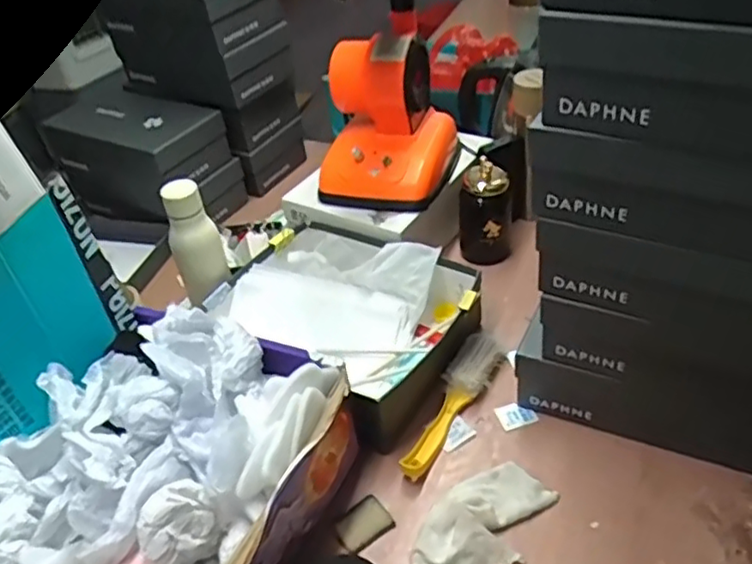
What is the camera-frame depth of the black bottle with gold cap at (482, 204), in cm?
100.7
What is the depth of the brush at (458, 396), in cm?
81.8
